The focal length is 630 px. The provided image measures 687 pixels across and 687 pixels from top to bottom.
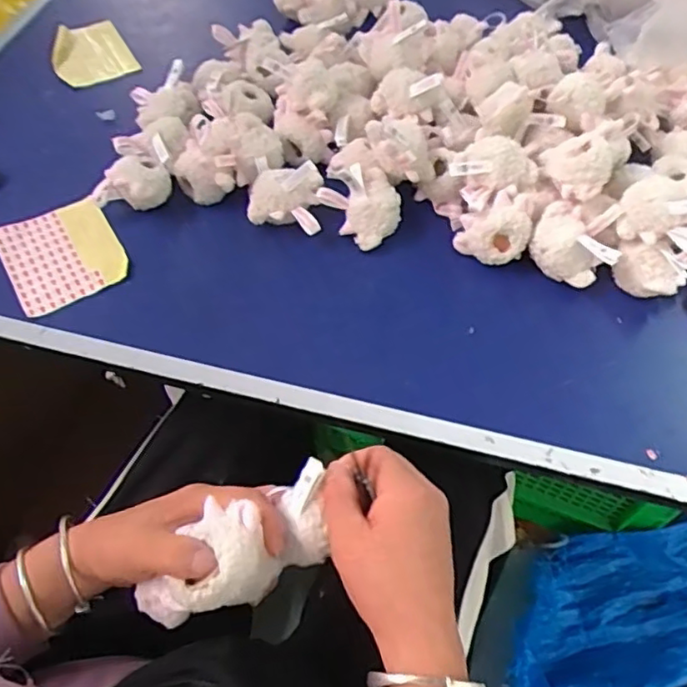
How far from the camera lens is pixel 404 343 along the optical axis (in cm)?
53.4

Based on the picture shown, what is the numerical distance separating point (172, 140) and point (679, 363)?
504mm

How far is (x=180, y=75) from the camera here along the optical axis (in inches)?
25.90

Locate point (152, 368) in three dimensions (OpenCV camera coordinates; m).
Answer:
(-0.157, 0.021, 0.515)

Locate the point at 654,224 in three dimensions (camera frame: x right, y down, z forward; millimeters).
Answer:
(264, -101, 536)

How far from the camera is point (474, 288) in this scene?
0.566 metres

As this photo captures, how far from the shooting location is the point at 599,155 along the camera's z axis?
1.784 feet

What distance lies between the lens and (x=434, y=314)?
0.552 m

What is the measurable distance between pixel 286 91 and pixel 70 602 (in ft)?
1.598

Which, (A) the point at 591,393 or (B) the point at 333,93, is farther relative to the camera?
(B) the point at 333,93

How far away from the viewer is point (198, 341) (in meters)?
0.525

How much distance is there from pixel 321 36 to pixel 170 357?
0.410 metres

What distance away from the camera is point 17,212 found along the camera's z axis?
1.944ft

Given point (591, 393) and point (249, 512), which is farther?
point (591, 393)

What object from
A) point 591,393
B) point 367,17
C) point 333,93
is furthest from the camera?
point 367,17

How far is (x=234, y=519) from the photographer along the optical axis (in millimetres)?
386

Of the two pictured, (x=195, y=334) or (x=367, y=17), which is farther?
(x=367, y=17)

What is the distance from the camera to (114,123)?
677mm

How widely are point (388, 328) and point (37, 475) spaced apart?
1.076 ft

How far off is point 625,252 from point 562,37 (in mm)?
314

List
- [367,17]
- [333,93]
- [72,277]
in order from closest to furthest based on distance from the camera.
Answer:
[72,277] → [333,93] → [367,17]

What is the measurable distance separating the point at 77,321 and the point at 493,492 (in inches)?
15.47

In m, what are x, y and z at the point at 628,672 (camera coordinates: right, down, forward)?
(0.373, 0.431, 0.824)
